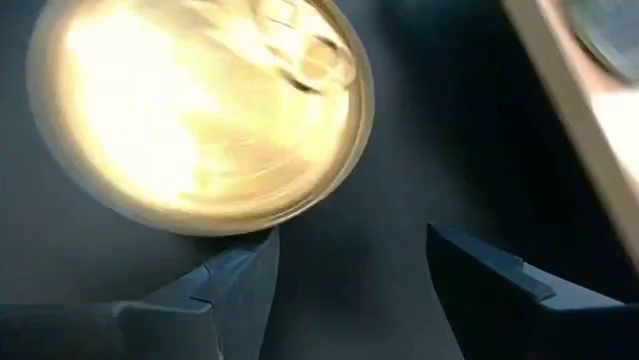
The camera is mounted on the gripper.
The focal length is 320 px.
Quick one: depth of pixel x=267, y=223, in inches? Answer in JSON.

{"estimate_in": 3.5}

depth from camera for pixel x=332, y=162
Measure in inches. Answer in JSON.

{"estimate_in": 3.8}

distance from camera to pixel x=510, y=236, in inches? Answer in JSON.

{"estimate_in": 5.9}

